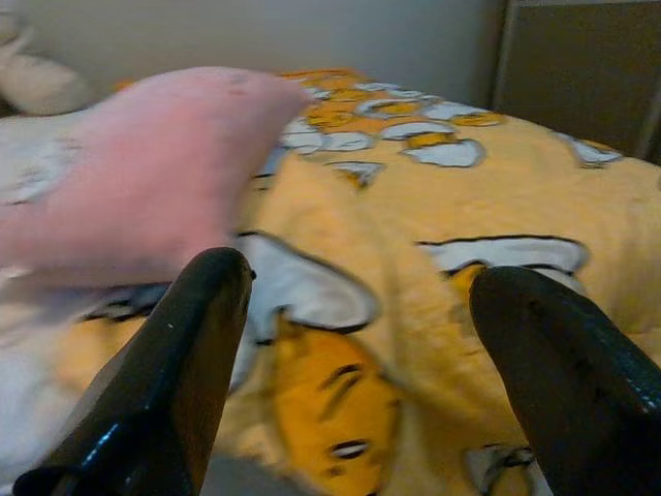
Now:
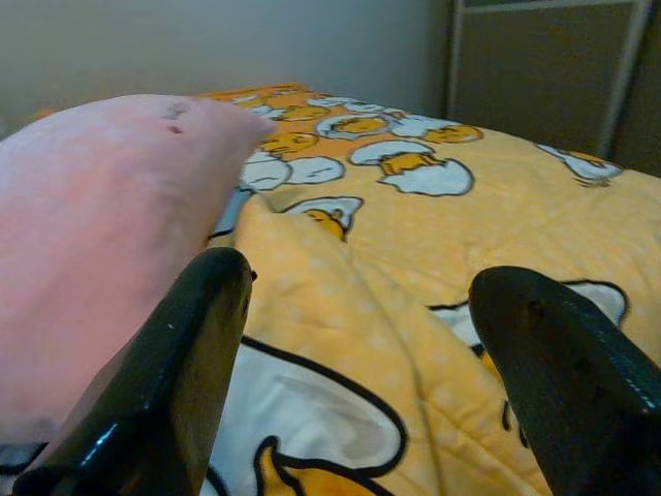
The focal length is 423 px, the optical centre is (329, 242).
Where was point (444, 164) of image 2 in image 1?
[461, 143]
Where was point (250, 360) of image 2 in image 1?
[275, 254]
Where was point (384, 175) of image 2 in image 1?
[407, 148]
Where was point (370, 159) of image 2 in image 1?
[398, 135]
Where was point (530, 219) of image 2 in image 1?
[522, 189]
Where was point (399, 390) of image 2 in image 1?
[377, 281]
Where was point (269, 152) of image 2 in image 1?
[313, 125]
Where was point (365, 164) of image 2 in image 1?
[392, 139]
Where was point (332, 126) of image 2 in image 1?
[370, 107]
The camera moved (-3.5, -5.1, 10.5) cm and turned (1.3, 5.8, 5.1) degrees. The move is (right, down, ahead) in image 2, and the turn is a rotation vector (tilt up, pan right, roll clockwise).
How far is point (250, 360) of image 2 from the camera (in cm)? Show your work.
Match in image 1: (275, 254)
Lens distortion: small
Corrected for the turn = (275, 254) rotated by (-1.3, -5.8, -5.1) degrees = (232, 271)
Parallax in y = 271 - 360 = -89 px
Pixels from centre = 271 - 242 = 29 px
Depth = (focal length × move down - pixels from centre × move ahead) / parallax = (423 × (-5.1) - 29 × 10.5) / (-89) = (-2157.3 - 304.5) / (-89) = -2461.8 / (-89) = 27.7 cm
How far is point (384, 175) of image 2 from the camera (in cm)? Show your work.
Match in image 1: (407, 148)
Lens distortion: small
Corrected for the turn = (407, 148) rotated by (-1.3, -5.8, -5.1) degrees = (355, 155)
Parallax in x = 355 - 384 = -29 px
Pixels from centre = 355 - 329 = 26 px
Depth = (focal length × move right - pixels from centre × move ahead) / parallax = (423 × (-3.5) - 26 × 10.5) / (-29) = (-1480.5 - 273) / (-29) = -1753.5 / (-29) = 60.5 cm
